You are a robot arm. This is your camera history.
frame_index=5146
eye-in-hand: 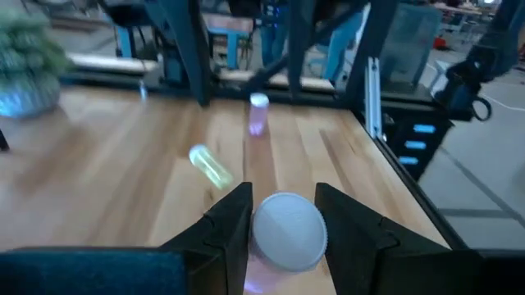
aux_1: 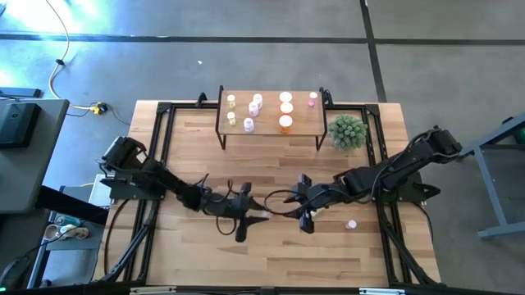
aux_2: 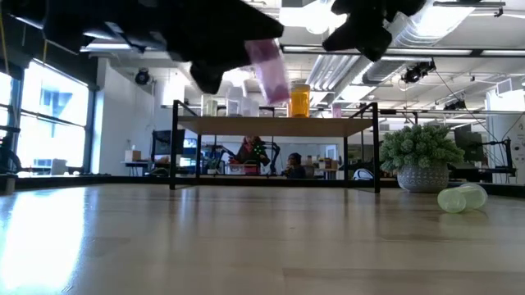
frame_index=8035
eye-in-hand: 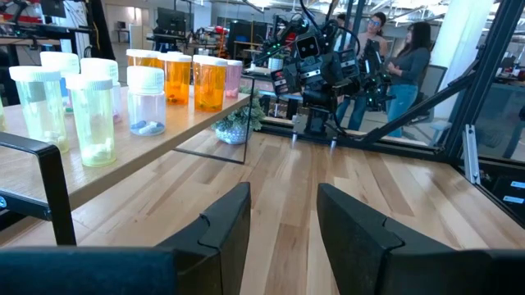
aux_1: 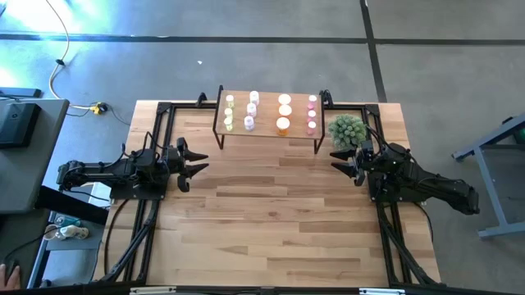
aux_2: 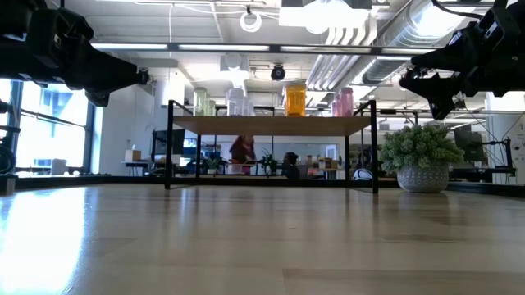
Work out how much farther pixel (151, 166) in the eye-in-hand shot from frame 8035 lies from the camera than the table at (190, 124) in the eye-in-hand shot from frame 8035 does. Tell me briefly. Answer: 19.9 cm behind.
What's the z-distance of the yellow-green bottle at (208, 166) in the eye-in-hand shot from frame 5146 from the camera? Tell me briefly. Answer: Depth: 33.4 cm.
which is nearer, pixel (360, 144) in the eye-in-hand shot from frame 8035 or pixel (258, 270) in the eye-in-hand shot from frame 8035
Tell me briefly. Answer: That would be pixel (258, 270) in the eye-in-hand shot from frame 8035.
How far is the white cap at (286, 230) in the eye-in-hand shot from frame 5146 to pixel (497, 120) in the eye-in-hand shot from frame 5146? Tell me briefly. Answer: Close to 362.0 cm.
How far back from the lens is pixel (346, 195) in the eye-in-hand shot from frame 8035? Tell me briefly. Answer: Pixel (346, 195) in the eye-in-hand shot from frame 8035 sits about 9.1 cm away.
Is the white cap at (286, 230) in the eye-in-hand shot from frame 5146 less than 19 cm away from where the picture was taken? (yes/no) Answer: yes
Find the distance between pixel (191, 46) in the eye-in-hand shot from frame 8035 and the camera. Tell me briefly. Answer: Its depth is about 542.8 cm.
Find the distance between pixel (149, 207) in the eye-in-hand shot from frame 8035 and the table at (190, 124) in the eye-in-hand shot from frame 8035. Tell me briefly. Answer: Looks like 16.3 cm.
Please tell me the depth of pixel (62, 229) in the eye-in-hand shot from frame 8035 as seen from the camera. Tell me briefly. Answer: 16.0 cm or so.
